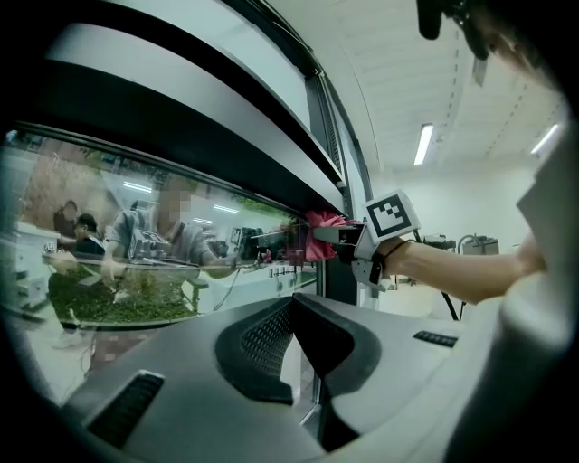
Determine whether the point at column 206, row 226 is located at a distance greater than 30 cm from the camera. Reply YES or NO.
NO
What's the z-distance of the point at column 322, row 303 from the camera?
8.8 cm
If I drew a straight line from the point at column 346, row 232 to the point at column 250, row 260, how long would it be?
18.0 cm
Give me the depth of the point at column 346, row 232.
23.3 cm
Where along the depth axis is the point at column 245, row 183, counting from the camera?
18.8 cm
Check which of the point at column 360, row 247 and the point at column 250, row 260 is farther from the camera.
the point at column 250, row 260
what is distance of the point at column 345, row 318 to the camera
6.6 cm
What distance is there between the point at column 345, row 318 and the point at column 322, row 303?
2.3 cm
